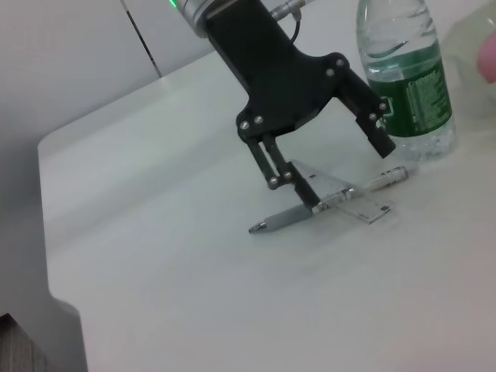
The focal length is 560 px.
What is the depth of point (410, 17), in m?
0.41
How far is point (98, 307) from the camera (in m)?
0.47
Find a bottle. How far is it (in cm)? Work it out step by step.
Position in the image: (397, 35)
Edge pixels: (361, 58), (438, 42)
Size in pixels = √((438 - 361)² + (58 - 42)²) = 79 px
Real size ≈ 5.7 cm
Depth = focal length × real size / size in pixels = 560 × 5.7 / 79 = 40.4 cm
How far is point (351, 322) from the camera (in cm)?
36.6
